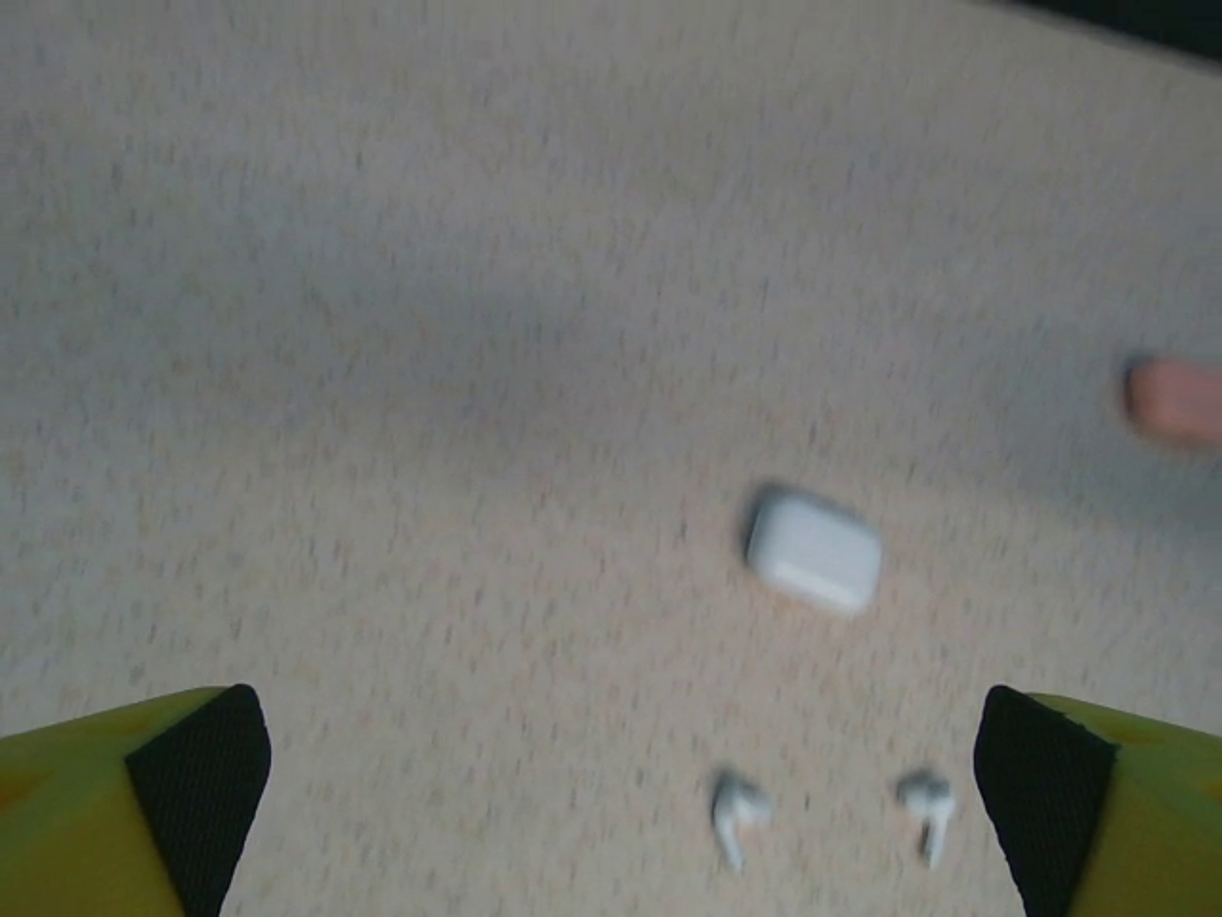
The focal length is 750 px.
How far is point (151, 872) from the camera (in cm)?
7.5
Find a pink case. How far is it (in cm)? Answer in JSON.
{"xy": [1171, 404], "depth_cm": 40.2}
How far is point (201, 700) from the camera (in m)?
0.09
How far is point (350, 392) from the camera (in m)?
0.32
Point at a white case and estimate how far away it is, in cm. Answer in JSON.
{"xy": [814, 549], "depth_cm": 32.4}
